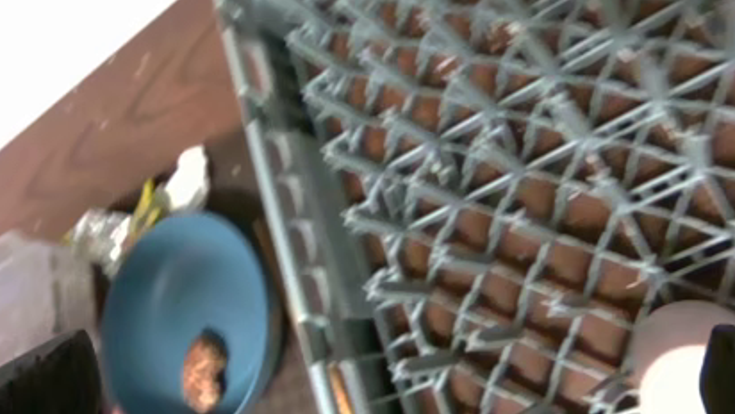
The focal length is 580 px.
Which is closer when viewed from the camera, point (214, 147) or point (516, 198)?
point (516, 198)

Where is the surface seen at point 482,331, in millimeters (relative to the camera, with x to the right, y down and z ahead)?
(84, 89, 421)

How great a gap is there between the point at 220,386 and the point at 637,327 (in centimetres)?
36.5

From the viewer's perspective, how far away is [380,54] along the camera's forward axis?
508 millimetres

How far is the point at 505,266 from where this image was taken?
1.378 ft

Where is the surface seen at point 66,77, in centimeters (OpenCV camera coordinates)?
(-38.4, -16.7, 75.6)

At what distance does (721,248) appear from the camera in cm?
34.5

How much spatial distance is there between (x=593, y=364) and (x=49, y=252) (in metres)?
0.54

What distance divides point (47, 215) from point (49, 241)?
0.119 feet

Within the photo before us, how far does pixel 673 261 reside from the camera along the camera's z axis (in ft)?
1.18

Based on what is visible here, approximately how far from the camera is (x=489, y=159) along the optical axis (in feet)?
1.41

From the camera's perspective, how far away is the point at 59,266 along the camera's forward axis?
0.63 m

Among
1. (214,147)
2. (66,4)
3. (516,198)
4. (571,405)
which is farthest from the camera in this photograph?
(66,4)

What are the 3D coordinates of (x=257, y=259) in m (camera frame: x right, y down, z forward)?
(-0.093, 0.044, 0.511)

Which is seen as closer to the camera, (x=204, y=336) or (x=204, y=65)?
(x=204, y=336)

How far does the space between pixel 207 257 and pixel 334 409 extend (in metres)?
0.25

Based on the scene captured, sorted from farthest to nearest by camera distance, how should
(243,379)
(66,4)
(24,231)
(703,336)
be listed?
(24,231) > (66,4) > (243,379) > (703,336)

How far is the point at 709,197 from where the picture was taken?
35.4 cm

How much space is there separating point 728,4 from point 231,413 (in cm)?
50.3

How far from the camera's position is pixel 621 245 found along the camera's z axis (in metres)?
0.38

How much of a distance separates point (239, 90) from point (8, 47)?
39.6 cm

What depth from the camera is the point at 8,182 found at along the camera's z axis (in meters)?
0.81

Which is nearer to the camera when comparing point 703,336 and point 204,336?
point 703,336
